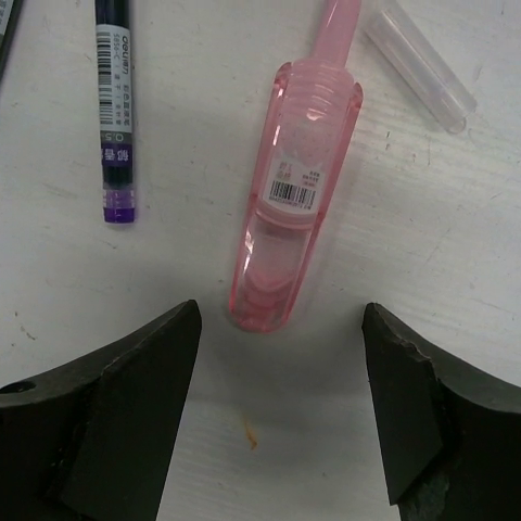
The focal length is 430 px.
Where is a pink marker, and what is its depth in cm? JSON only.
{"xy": [316, 100], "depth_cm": 12.7}
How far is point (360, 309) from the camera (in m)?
0.150
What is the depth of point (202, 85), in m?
0.134
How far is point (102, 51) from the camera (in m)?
0.125
